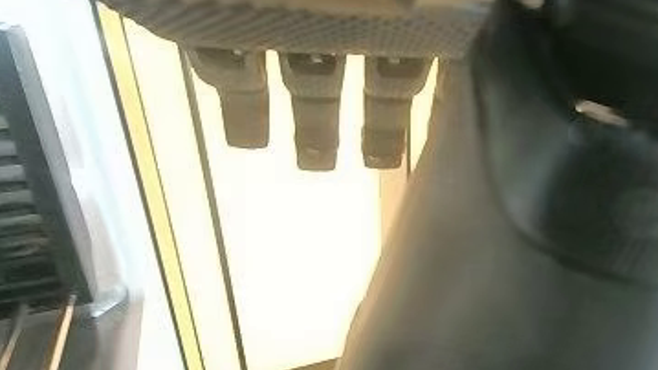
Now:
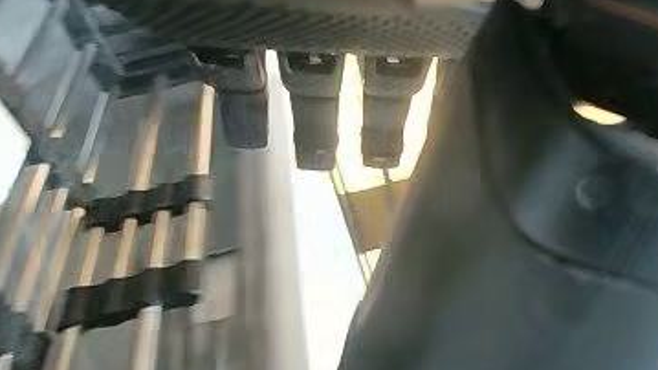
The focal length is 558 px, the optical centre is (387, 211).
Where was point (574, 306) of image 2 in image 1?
on the gripper
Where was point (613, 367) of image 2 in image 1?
on the gripper
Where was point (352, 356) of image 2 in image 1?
on the gripper
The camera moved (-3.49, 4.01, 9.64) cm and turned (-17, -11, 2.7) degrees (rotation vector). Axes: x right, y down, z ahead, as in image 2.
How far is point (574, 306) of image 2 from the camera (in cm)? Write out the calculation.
Match in image 1: it moves with the camera, so can't triangulate
Depth by eye ~ 5.0 cm
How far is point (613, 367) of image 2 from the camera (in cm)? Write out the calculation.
Match in image 1: it moves with the camera, so can't triangulate
Depth by eye ~ 5.2 cm
